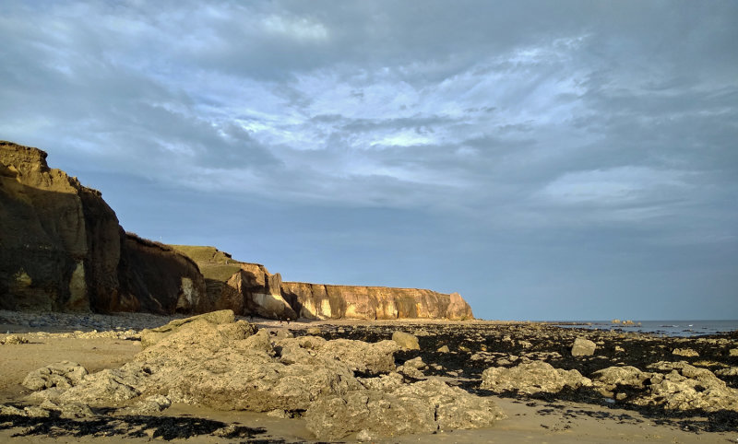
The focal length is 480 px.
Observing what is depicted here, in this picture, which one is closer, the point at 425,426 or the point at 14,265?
the point at 425,426

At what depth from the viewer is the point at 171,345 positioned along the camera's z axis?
10883mm

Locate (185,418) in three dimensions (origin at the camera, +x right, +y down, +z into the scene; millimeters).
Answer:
(-2681, 2884, 7070)

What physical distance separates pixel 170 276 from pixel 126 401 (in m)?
33.4

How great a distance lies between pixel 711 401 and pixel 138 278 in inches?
1385

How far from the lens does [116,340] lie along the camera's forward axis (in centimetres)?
1366

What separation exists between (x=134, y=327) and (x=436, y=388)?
16.9 m

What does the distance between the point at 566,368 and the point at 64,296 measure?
23543 millimetres

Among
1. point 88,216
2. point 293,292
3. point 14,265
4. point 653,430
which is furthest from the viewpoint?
point 293,292

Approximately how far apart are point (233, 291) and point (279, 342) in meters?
35.8

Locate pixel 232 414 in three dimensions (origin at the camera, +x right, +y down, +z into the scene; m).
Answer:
(-2.15, 3.04, 7.64)

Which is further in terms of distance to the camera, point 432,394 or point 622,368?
point 622,368

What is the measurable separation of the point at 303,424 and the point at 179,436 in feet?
6.17

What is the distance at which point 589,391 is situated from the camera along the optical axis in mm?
10695

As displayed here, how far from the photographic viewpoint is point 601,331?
148 ft

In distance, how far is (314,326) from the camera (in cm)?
4056

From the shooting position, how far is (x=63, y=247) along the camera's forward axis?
2552 cm

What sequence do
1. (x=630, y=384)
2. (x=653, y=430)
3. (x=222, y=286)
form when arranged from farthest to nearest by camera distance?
1. (x=222, y=286)
2. (x=630, y=384)
3. (x=653, y=430)

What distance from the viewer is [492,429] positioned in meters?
7.42

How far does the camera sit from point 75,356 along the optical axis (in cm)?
1068

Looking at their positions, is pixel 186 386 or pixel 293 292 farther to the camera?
pixel 293 292

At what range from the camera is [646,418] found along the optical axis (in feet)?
27.2

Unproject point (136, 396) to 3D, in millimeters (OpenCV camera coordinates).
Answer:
(-3889, 2930, 8094)
